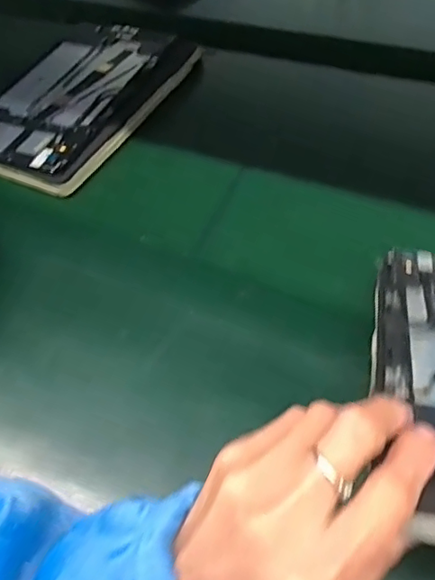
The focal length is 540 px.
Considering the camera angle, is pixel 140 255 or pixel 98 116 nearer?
pixel 140 255

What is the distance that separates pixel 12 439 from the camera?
0.40 metres

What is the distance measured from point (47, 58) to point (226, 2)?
0.33 m

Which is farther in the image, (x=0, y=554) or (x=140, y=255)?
(x=140, y=255)

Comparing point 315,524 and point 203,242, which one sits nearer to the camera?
point 315,524

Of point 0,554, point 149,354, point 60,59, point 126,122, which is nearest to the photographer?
point 0,554

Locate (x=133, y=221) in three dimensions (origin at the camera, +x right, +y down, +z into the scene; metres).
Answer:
(-0.074, -0.066, 0.490)

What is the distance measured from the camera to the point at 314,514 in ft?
0.60

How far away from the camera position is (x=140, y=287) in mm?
438

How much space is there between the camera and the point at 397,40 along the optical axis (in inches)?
41.57

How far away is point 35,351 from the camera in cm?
42.4

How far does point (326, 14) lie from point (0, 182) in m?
0.78

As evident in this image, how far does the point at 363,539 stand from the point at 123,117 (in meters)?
0.46

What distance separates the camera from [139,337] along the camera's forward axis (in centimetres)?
41.2

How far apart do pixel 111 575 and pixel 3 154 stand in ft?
1.39

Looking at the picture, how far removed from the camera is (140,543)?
8.30 inches

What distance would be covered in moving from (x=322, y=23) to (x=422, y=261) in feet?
2.65

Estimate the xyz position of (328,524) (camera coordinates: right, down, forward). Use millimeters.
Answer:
(35, 69, 183)

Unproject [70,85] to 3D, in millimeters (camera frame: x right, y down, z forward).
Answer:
(-162, -229, 580)

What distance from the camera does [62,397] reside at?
405 mm

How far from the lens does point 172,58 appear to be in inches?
22.78

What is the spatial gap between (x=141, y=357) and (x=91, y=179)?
20.4cm

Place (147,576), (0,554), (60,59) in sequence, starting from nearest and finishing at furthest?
(147,576)
(0,554)
(60,59)
